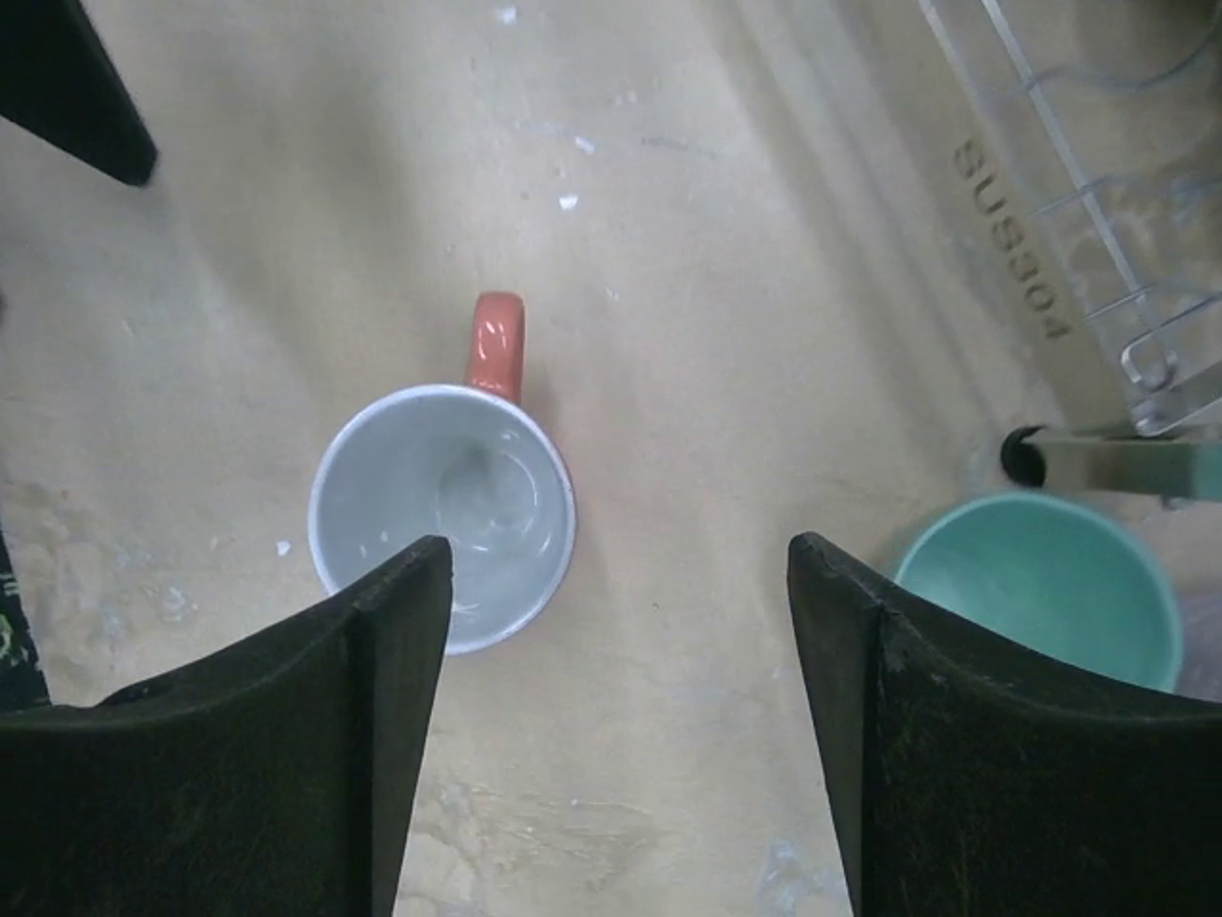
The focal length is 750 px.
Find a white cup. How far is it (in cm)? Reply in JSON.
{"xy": [440, 459], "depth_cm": 27.6}
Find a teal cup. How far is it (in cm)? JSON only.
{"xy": [1037, 568], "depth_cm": 26.0}
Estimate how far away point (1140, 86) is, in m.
0.28
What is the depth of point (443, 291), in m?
0.27
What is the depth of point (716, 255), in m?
0.28
